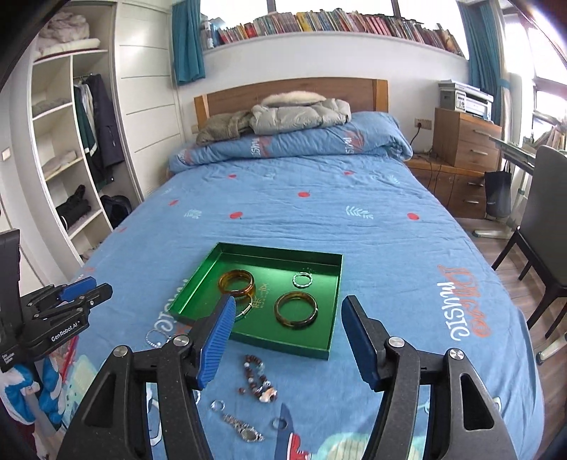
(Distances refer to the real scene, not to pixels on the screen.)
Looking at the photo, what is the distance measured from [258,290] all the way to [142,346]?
0.886 ft

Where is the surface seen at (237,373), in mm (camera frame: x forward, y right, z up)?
(285, -78, -202)

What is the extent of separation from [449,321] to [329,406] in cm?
26.1

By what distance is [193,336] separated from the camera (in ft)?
0.26

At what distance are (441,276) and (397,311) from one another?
155 mm

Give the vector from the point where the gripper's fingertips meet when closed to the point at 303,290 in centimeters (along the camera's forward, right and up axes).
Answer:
(28.4, 2.7, -5.7)

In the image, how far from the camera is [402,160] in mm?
1140

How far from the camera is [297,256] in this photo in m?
0.47

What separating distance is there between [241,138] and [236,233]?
0.86 m

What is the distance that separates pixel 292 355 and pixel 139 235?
682 mm

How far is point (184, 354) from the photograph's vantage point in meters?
0.07

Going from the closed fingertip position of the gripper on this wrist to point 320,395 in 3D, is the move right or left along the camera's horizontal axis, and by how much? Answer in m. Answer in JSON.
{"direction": "right", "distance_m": 0.043}

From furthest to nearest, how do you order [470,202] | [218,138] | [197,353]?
[470,202] → [218,138] → [197,353]

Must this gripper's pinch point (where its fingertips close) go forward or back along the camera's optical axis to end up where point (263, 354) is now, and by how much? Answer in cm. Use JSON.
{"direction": "forward", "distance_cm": 18.0}

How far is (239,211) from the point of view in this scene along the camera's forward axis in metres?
0.70

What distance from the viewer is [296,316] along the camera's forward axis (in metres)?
0.36

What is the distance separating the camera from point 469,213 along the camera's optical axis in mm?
1348

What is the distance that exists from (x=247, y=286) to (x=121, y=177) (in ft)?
4.96

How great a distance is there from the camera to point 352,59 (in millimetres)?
1165

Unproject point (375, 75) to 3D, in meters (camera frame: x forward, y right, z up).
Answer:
(1.207, 0.662, 1.270)

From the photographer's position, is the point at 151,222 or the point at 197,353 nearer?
the point at 197,353

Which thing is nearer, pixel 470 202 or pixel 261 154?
pixel 261 154

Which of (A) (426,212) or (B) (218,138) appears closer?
(A) (426,212)

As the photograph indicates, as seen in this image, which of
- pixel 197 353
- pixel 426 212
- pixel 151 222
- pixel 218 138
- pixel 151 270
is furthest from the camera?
pixel 218 138

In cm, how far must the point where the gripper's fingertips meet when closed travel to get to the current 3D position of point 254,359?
22.5

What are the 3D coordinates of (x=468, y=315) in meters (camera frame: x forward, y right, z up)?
(0.298, 0.347, -0.144)

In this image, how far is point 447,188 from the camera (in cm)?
127.3
